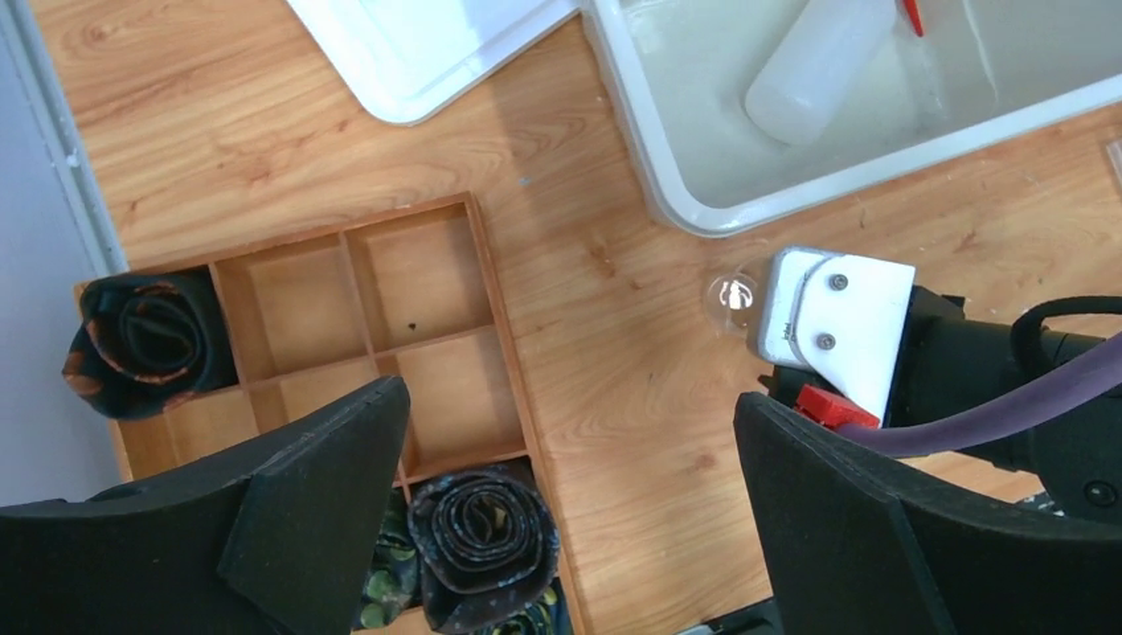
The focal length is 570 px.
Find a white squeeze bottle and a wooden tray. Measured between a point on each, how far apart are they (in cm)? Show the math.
White squeeze bottle: pixel (813, 80), depth ~ 37.8 cm
Wooden tray: pixel (347, 232), depth ~ 36.9 cm
Difference in the image plane ~ 32.3 cm
Depth difference = 37.8 - 36.9 = 0.9 cm
Total distance = sqrt(difference in the image plane**2 + depth difference**2) = sqrt(32.3**2 + 0.9**2) = 32.3 cm
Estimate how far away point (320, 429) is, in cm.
10.5
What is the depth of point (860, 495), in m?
0.08
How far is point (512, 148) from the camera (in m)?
0.42
